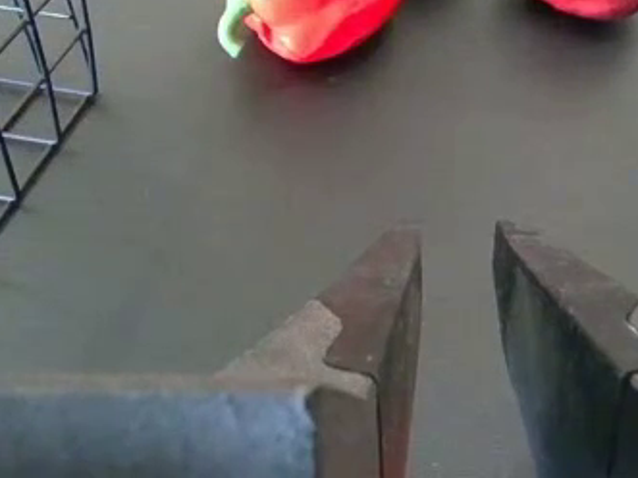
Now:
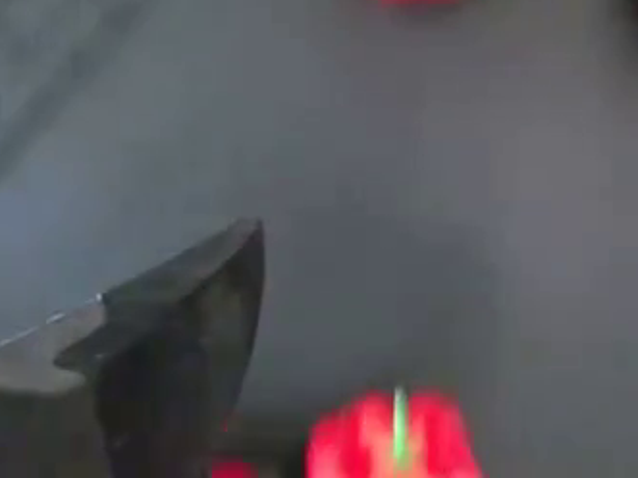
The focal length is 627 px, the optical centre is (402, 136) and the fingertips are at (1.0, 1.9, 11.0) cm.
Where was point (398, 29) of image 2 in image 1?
[316, 101]
